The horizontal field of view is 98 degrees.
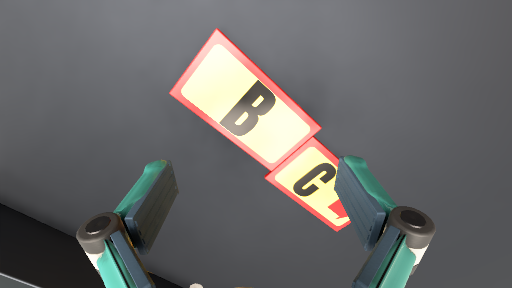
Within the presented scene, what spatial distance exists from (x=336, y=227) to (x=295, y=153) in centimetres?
9.8

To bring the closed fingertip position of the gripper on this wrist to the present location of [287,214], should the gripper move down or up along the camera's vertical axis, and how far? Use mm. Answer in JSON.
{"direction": "down", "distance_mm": 50}

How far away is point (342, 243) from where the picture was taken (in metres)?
0.239

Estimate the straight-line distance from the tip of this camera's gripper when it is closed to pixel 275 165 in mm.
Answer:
52

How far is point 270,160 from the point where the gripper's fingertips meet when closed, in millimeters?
49

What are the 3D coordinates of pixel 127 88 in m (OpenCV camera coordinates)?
(-0.091, -0.039, 0.158)

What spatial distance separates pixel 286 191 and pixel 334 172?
0.044 metres

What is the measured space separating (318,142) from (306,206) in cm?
6.8

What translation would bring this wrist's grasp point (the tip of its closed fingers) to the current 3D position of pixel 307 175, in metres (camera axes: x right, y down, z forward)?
(0.044, 0.009, 0.055)

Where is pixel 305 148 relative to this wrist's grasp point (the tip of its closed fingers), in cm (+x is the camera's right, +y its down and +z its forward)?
(4.0, -1.5, 4.2)

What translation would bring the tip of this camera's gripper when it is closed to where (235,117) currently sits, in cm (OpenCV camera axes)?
(-1.5, -3.8, 2.9)

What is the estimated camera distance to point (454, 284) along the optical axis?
0.904ft

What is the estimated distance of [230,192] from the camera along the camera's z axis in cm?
20.5

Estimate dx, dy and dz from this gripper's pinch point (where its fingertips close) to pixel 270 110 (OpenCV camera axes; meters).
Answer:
(0.011, -0.042, 0.026)

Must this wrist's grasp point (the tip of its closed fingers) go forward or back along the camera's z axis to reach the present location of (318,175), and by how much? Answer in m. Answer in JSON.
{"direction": "forward", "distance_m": 0.055}

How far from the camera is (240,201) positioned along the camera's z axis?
0.210 meters

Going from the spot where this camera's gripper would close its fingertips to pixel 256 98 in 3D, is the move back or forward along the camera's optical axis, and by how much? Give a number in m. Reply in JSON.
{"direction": "forward", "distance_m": 0.022}

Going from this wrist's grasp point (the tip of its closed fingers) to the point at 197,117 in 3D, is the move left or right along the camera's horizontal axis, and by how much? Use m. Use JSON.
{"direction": "left", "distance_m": 0.044}

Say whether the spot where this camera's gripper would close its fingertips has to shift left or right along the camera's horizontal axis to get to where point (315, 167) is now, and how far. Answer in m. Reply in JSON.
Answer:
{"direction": "right", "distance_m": 0.050}

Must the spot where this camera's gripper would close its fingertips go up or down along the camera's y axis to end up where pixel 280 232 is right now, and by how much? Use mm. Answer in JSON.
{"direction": "down", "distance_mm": 73}
